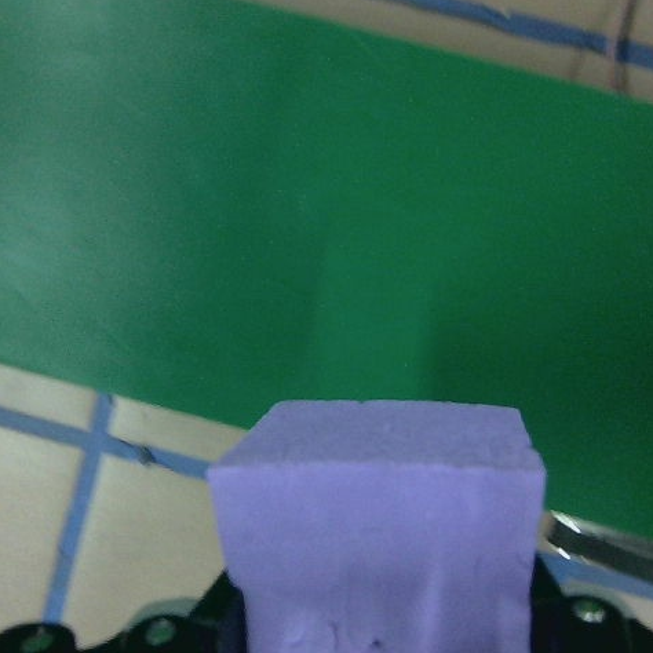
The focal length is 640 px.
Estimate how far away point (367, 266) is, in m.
0.23
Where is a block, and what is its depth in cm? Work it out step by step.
Position in the image: (378, 521)
Opposite edges: (218, 526), (536, 526)
Apparent span = 536 - 218 = 318 px
Actual span ≈ 6.1 cm
Depth = focal length · actual span / apparent span = 640 · 6.1 / 318 = 12.3 cm
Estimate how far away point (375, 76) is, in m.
0.22
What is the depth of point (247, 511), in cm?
12.4
